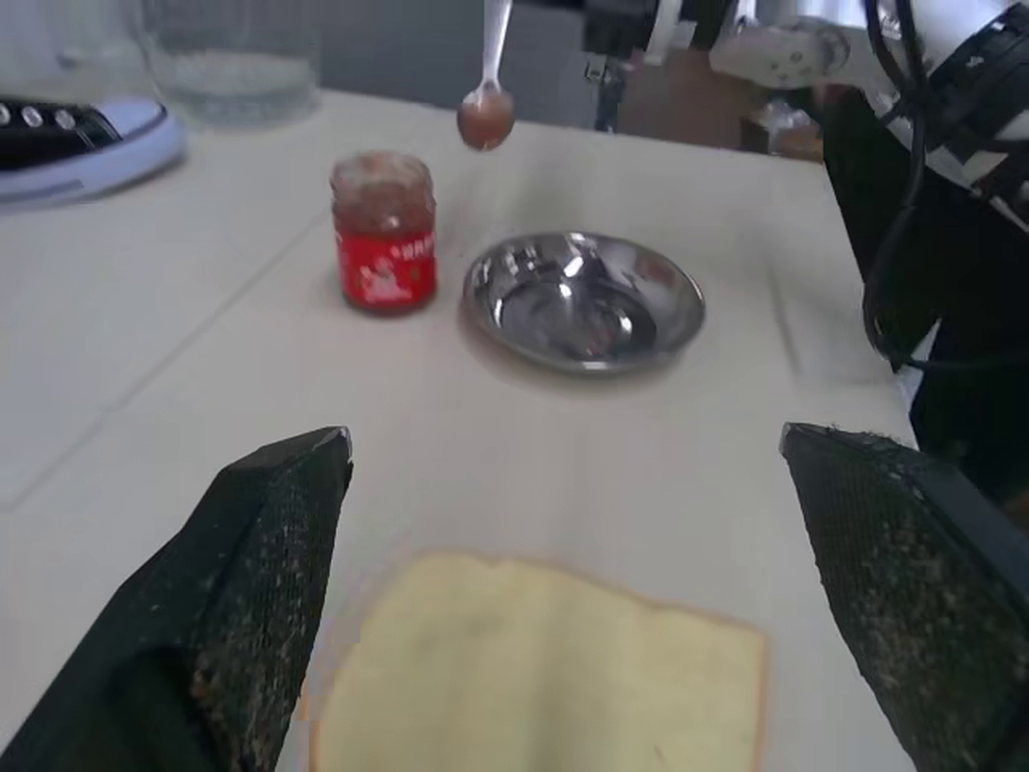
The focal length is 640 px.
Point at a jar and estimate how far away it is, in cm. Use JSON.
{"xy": [383, 209], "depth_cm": 33.1}
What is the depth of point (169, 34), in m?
0.63
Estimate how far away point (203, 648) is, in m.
0.06
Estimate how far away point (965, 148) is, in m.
0.29
